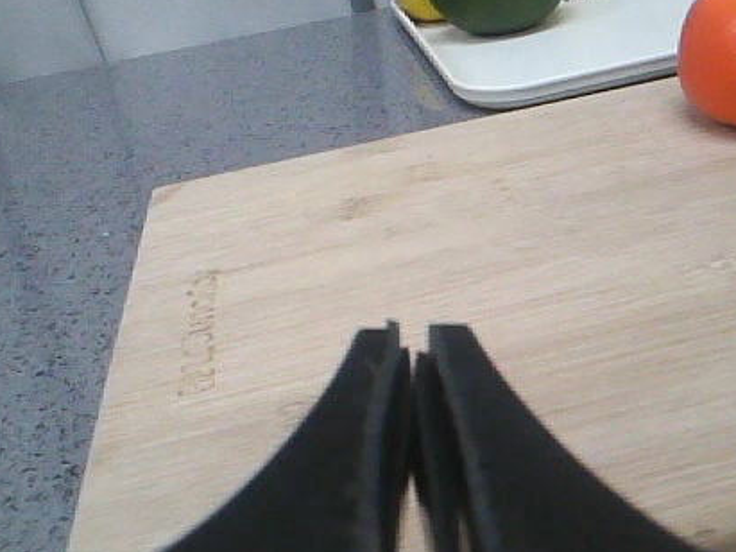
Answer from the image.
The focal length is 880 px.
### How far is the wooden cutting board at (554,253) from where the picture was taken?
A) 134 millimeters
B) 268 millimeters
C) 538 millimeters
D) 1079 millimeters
B)

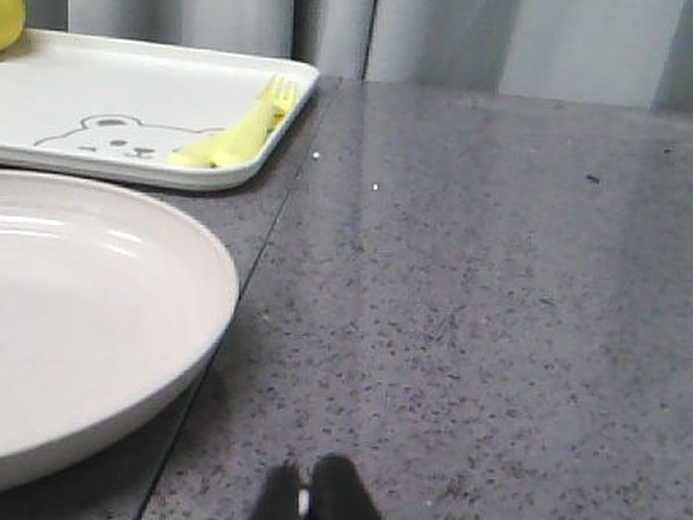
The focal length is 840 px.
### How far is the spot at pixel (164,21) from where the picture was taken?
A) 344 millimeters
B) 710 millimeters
B)

